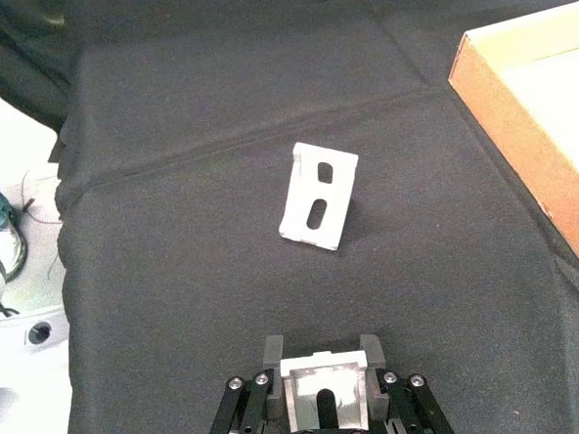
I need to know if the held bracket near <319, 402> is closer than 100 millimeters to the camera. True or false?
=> False
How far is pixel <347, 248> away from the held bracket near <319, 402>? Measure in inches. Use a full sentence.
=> The real-world distance between pixel <347, 248> and the held bracket near <319, 402> is approximately 3.8 inches.
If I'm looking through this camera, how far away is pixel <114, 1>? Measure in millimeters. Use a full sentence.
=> Pixel <114, 1> has a depth from the camera of 352 millimeters.
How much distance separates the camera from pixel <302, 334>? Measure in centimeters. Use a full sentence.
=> In camera coordinates, pixel <302, 334> has a depth of 20.3 centimeters.
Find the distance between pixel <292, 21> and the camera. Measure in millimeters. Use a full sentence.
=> Seen from the camera, pixel <292, 21> lies at a depth of 326 millimeters.
